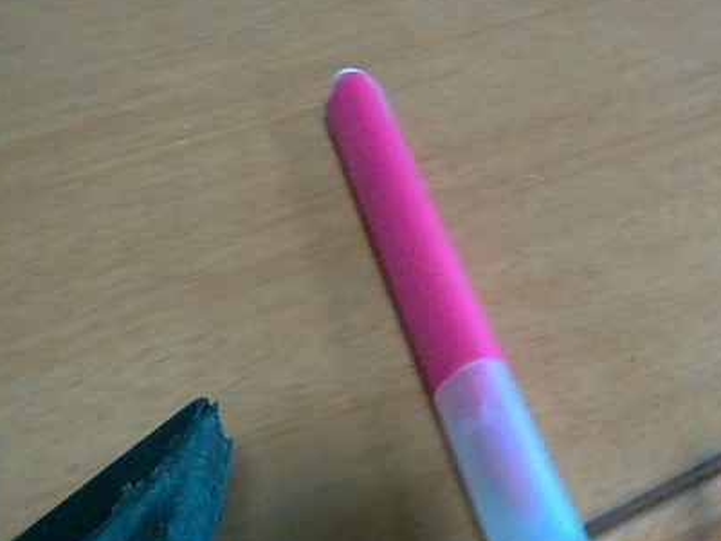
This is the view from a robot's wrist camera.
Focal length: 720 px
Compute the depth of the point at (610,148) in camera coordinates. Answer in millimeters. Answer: Approximately 181 mm.
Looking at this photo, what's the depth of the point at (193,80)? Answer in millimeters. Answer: Approximately 214 mm.
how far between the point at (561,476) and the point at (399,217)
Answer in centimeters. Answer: Approximately 6.4 cm.
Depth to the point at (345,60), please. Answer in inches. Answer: Approximately 8.5 in.
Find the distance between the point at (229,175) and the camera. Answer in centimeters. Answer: Approximately 18.6 cm.
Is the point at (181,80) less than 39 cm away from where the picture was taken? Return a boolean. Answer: True
